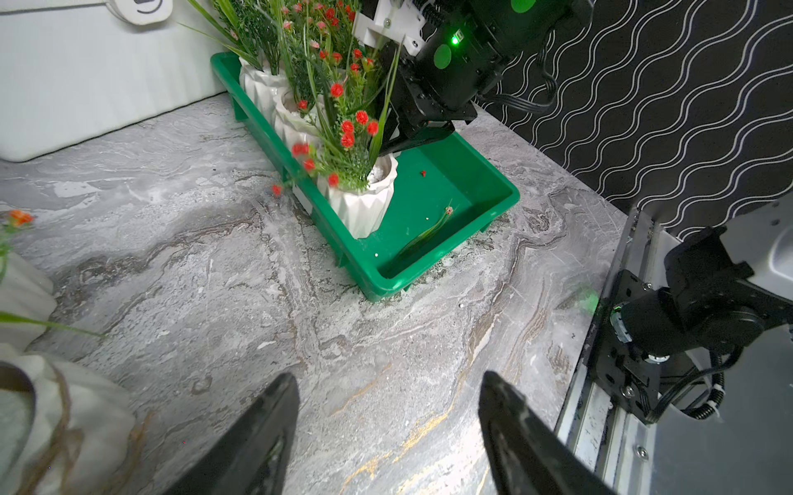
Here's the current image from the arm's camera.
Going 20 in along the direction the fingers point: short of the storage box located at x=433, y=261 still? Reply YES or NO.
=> NO
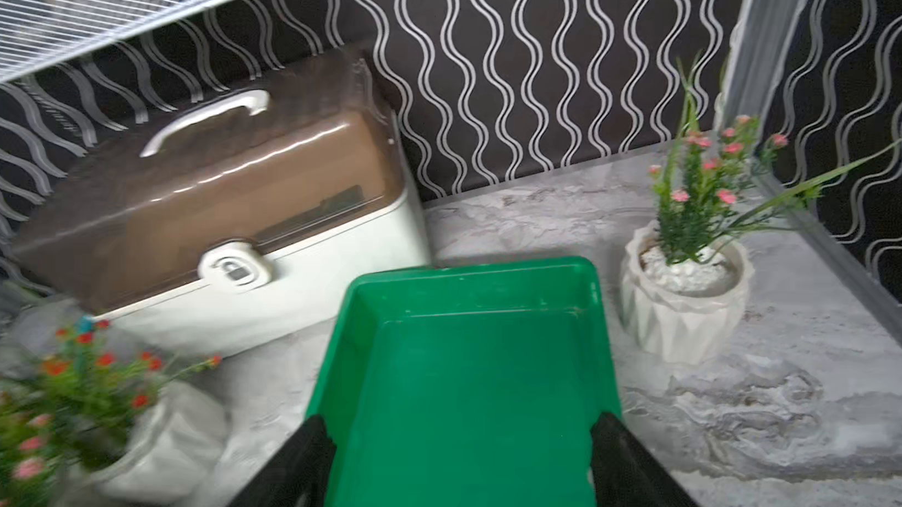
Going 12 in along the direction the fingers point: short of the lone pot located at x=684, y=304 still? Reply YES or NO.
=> NO
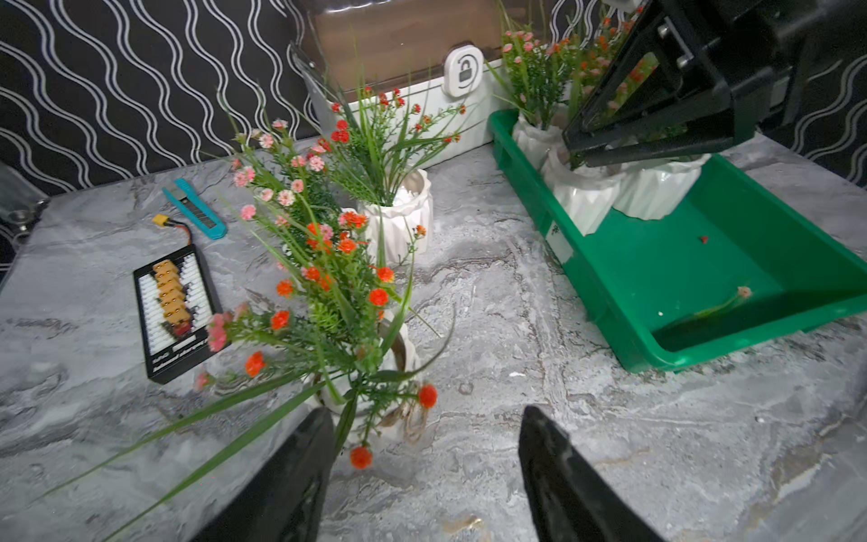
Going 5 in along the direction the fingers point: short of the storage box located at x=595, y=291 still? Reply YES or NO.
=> YES
